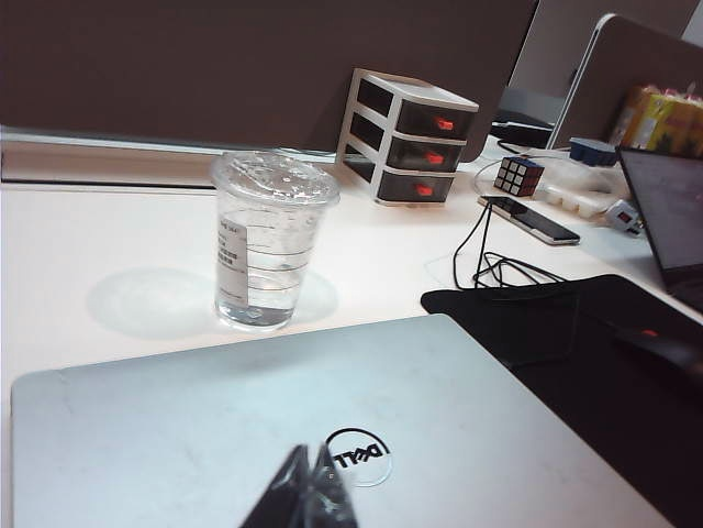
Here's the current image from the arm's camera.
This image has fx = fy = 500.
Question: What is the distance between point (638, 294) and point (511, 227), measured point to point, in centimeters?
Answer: 20.4 cm.

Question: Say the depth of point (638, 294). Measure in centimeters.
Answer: 64.2 cm.

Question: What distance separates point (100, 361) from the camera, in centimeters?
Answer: 32.7 cm.

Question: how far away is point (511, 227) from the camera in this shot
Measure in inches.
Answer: 30.5 in.

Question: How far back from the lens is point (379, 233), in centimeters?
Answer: 62.9 cm.

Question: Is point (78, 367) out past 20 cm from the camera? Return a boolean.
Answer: True

